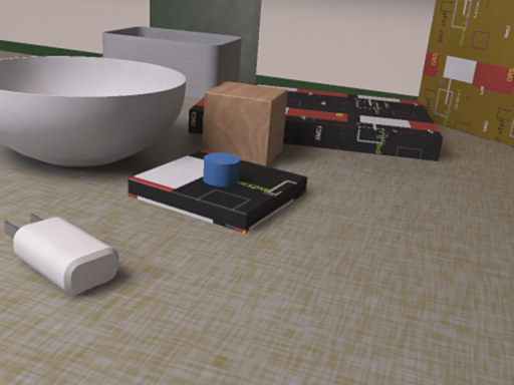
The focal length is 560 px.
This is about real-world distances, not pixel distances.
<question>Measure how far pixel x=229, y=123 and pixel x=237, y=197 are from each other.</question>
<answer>3.7 in</answer>
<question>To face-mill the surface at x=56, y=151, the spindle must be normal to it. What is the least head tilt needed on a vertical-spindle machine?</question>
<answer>44°</answer>
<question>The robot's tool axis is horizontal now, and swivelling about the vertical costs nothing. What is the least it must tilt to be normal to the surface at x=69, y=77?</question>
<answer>12°</answer>
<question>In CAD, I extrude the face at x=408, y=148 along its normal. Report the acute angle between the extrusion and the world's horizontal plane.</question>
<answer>0°</answer>
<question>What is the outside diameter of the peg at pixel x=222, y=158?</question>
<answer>0.8 in</answer>
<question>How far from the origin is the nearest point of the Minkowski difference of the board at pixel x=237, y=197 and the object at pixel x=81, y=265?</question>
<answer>2.5 in</answer>
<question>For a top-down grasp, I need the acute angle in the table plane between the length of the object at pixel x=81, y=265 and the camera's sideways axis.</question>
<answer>41°</answer>
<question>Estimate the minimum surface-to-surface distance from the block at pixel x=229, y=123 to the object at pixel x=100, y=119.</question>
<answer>0.5 in</answer>
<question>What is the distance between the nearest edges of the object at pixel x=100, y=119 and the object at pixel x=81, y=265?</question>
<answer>2.6 in</answer>
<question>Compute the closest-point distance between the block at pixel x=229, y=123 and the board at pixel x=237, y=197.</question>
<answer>0.6 in</answer>
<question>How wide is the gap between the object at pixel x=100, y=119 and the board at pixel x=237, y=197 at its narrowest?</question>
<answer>0.8 in</answer>
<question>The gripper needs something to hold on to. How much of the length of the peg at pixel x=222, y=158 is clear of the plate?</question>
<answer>0.5 in</answer>
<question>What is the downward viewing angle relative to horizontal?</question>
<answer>21°</answer>
